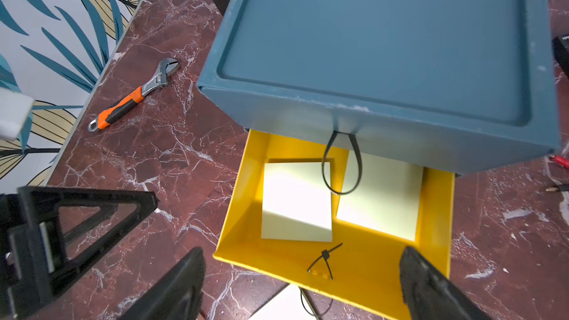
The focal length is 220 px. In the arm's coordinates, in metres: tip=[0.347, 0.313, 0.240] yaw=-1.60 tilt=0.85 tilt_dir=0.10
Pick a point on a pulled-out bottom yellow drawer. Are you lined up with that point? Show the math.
Pulled-out bottom yellow drawer: at (364, 263)
Spot straight below the gripper: (320, 239)
Gap right in the image ≈ 0.043 m
Gap up in the image ≈ -0.019 m
Image right, in the arm's axes = (cos(yaw), sin(yaw)) = (cos(-1.60), sin(-1.60)) = (-0.029, -1.000)
Image up, in the arm's axes = (-sin(yaw), cos(yaw)) = (1.000, -0.029)
Move = gap right · image right + gap up · image up = 0.043 · (-0.029, -1.000) + (-0.019) · (1.000, -0.029) = (-0.020, -0.042) m
New position = tip + move = (0.347, 0.313) + (-0.020, -0.042) = (0.327, 0.271) m
Length of the move = √((-0.020)² + (-0.042)²) = 0.047 m
Lined up (within 0.02 m)? 0.047 ≥ 0.02, so no
